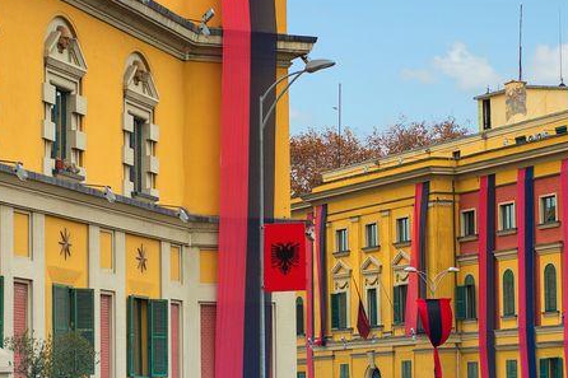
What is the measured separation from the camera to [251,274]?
3733 centimetres

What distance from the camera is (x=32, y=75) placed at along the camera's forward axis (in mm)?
31168

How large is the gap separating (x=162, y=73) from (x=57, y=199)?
659 cm

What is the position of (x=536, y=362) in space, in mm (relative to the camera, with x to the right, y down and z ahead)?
(11902, 8147, 72976)

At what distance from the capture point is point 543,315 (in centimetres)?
7314

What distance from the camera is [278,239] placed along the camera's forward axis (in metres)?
32.6

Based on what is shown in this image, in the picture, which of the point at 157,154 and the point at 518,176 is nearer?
the point at 157,154

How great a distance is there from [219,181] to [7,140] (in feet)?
27.8

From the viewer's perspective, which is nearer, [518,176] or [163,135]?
[163,135]

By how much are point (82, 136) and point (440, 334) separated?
40.5 meters

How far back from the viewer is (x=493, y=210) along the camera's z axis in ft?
252

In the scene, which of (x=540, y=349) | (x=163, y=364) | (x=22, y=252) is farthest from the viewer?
(x=540, y=349)

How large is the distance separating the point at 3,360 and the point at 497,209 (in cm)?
5259

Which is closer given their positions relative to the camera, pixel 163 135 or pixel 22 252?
pixel 22 252

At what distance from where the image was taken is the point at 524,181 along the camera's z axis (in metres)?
74.3

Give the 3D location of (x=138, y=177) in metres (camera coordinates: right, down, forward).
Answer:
(-3.35, -0.26, 35.86)

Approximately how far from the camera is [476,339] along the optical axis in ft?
254

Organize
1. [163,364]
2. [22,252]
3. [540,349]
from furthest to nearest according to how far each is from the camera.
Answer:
1. [540,349]
2. [163,364]
3. [22,252]

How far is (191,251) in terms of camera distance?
3712 cm

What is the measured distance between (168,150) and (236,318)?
4.30 m

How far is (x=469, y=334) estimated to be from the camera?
78.0 meters

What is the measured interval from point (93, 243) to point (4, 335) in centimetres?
419

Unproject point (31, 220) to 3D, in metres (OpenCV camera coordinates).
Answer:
(-4.94, 0.62, 30.48)
